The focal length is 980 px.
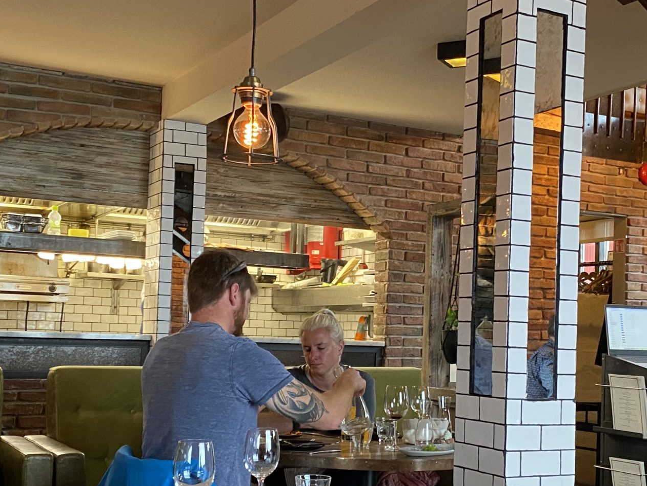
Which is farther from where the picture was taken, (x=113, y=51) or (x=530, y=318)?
(x=113, y=51)

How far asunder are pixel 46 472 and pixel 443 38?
3399 mm

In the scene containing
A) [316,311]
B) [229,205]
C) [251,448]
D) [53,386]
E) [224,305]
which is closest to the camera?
[251,448]

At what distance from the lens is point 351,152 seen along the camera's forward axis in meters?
8.17

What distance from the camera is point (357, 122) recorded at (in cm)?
822

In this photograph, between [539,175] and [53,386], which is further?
[53,386]

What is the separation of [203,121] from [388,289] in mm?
2015

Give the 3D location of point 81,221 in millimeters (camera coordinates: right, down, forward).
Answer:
(-2349, -194, 9792)

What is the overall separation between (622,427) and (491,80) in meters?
2.26

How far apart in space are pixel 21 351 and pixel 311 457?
3711 mm

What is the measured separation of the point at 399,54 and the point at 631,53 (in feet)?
4.62

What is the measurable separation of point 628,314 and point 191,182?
344 centimetres

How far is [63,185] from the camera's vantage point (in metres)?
7.33

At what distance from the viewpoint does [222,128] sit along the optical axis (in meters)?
7.77

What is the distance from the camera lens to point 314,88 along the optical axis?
7268 mm

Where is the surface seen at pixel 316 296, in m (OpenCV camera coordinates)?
(-0.07, 0.56, 10.31)

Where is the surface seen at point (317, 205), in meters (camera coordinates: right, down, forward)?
(-0.04, -0.31, 8.22)

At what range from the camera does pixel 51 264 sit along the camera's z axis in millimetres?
9704

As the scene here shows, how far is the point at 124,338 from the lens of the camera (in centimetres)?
709

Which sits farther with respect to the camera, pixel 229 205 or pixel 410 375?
pixel 229 205

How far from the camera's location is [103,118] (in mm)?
7329

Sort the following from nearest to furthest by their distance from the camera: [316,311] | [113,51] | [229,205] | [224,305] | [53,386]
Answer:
[224,305]
[53,386]
[113,51]
[229,205]
[316,311]

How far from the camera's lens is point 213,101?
685cm
